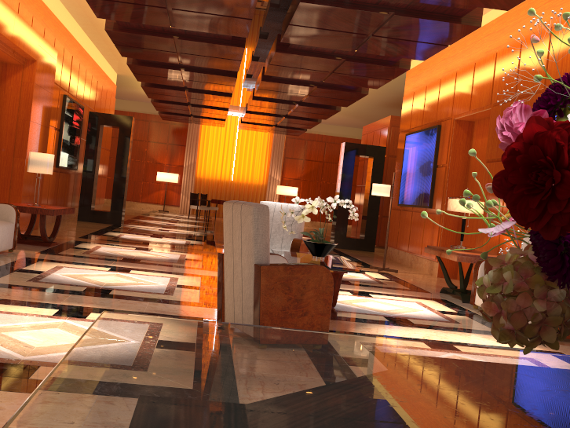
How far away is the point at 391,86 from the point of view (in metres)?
17.9

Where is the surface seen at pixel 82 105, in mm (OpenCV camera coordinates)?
(-4598, -2464, 15670)

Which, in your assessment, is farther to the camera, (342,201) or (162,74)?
(162,74)

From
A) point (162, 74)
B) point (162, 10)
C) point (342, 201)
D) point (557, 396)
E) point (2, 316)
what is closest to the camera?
point (557, 396)

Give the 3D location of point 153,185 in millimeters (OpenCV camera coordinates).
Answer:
(-5174, -1113, 27224)

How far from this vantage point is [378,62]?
11019mm

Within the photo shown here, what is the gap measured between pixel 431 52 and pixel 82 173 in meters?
9.76

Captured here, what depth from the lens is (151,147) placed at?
2717 centimetres

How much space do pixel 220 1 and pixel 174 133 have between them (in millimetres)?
19327

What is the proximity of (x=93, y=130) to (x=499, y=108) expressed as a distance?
9.43 meters

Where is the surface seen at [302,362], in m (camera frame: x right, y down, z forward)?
(0.03, 0.25, 1.17)

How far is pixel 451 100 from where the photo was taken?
38.3ft

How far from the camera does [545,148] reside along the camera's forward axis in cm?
65

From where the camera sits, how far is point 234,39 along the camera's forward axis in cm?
1075

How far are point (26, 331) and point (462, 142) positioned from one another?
28.8 feet

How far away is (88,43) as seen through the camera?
15.7 metres

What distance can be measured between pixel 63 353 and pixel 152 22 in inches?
267

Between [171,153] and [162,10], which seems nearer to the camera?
[162,10]

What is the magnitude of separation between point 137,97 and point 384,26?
61.2ft

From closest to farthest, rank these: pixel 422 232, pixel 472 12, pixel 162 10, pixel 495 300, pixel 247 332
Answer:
pixel 495 300, pixel 247 332, pixel 472 12, pixel 162 10, pixel 422 232

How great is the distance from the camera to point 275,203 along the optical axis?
26.7 feet

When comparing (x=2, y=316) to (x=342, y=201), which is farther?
(x=342, y=201)

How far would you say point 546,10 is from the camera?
8.64 metres
